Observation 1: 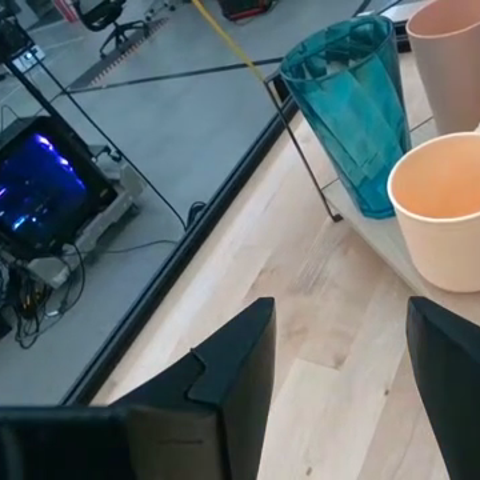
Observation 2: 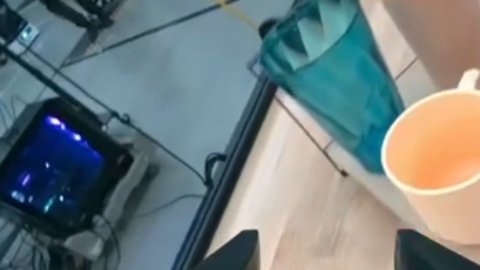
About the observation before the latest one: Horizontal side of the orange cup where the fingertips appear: left
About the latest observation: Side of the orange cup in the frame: right.
